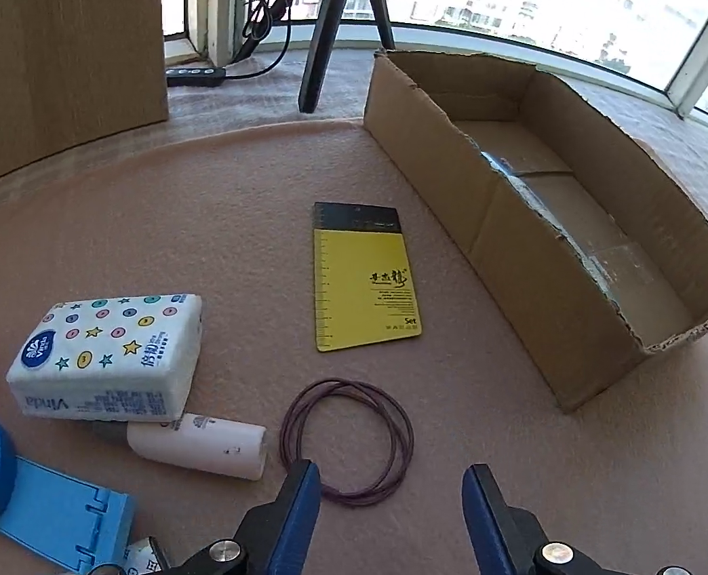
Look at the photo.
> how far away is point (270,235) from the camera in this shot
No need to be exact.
About 10 in.
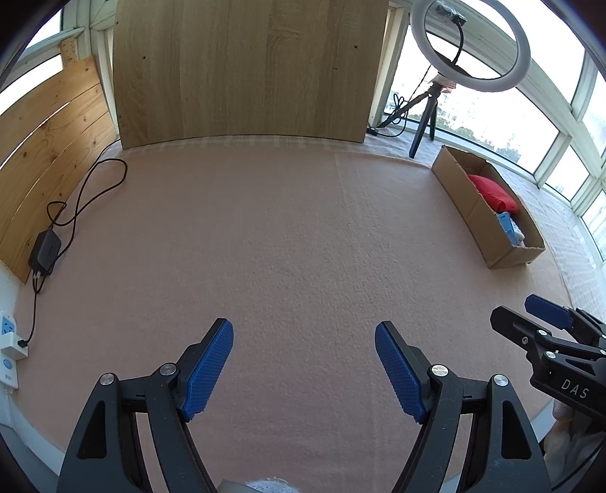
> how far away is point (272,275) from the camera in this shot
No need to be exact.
About 10 in.
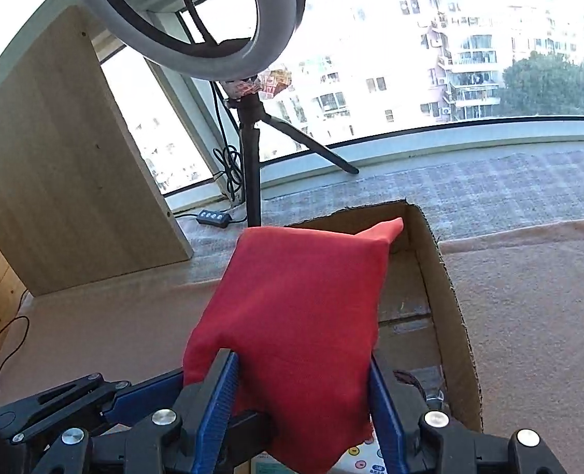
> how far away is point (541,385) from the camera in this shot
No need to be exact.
About 7 in.
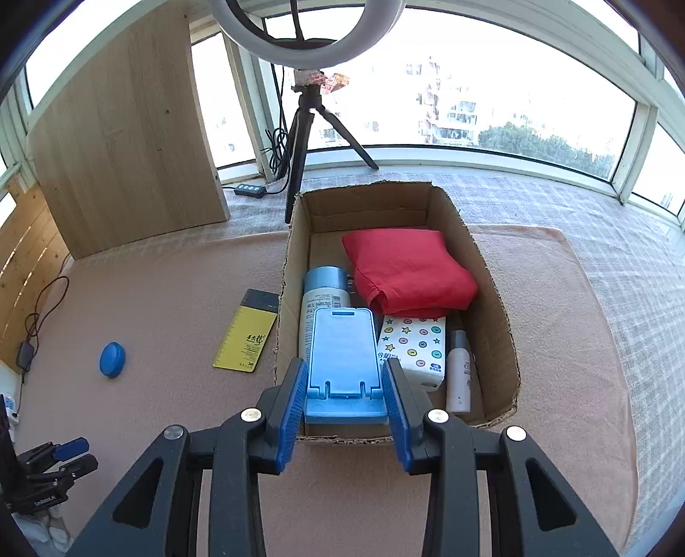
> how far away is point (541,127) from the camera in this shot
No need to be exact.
About 18 in.
